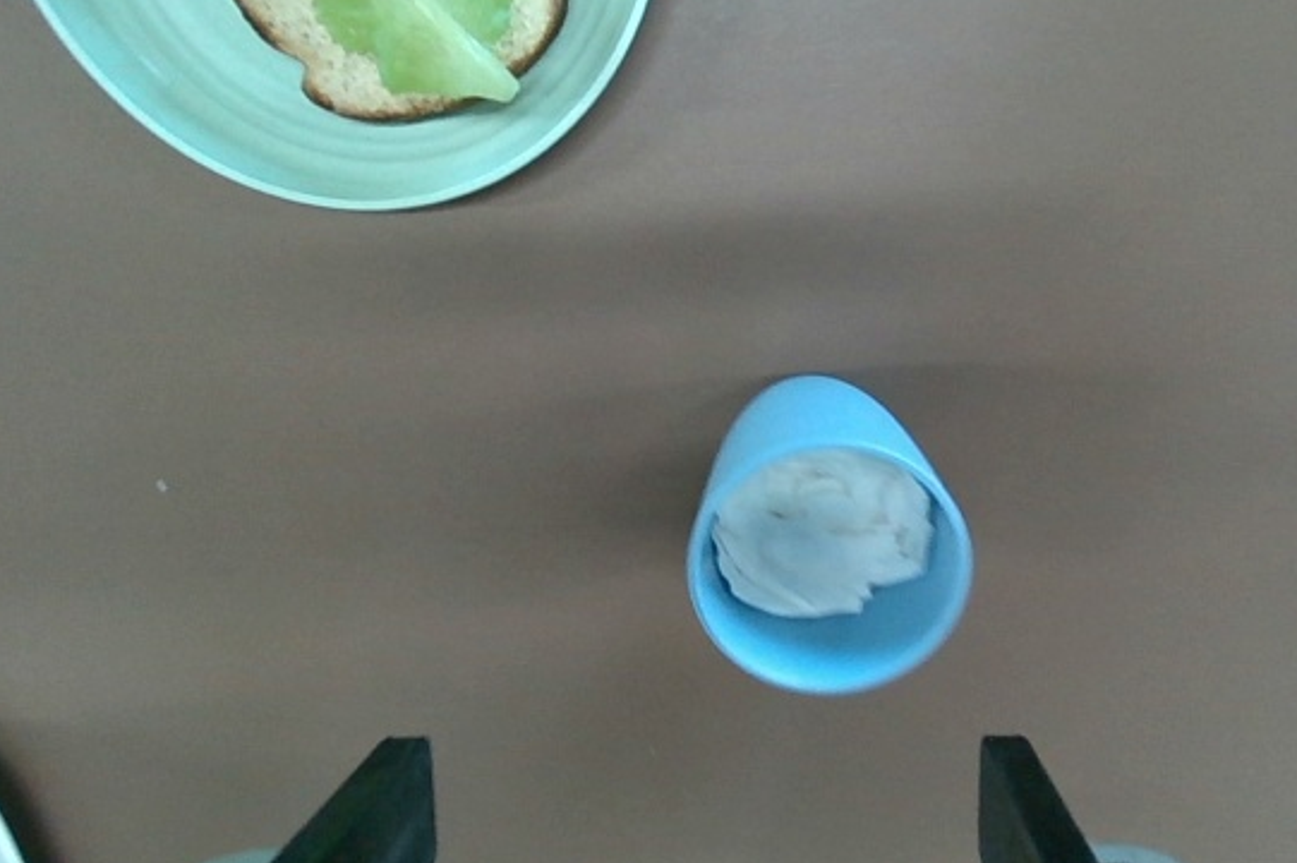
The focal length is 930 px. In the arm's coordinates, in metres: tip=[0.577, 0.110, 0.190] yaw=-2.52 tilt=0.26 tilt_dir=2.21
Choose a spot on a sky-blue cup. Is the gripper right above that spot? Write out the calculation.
Sky-blue cup: pixel (804, 413)
Where the gripper would land: (730, 466)
Error right in the image ≈ 0.022 m
Error up in the image ≈ 0.012 m
Image right, in the arm's axes = (cos(yaw), sin(yaw)) = (cos(-2.52), sin(-2.52)) = (-0.813, -0.582)
Image up, in the arm's axes = (-sin(yaw), cos(yaw)) = (0.582, -0.813)
Move = error right · image right + error up · image up = 0.022 · (-0.813, -0.582) + 0.012 · (0.582, -0.813) = (-0.011, -0.023) m
Goal = tip + move = (0.577, 0.110) + (-0.011, -0.023) = (0.566, 0.087) m
Length of the move = √((-0.011)² + (-0.023)²) = 0.025 m
Lined up (within 0.02 m)? 0.025 ≥ 0.02, so no
